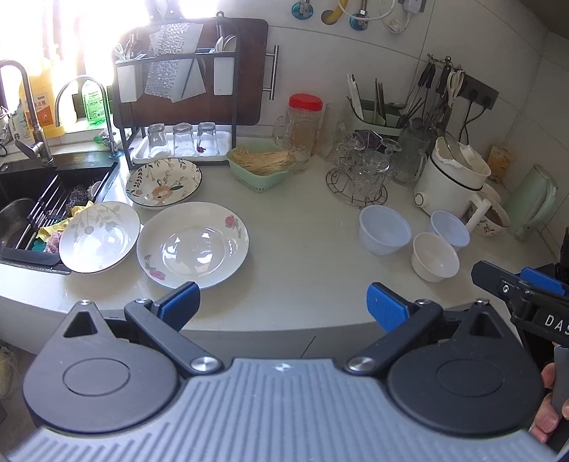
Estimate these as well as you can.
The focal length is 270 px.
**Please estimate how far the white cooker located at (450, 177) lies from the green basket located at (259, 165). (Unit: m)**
0.459

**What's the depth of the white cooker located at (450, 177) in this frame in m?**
0.549

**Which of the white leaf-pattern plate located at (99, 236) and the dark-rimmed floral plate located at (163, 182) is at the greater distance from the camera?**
dark-rimmed floral plate

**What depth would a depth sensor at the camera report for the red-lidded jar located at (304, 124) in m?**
0.649

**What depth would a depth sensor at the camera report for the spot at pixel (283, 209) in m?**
0.584

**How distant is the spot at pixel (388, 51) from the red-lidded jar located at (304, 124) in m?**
0.355

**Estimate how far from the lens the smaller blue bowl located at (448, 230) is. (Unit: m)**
0.593

